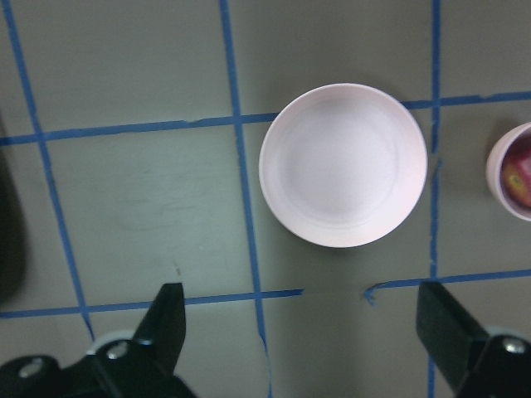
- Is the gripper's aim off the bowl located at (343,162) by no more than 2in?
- no
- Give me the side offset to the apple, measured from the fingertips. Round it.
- 11in to the right, approximately.
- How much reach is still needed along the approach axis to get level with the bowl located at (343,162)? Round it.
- Approx. 13in.
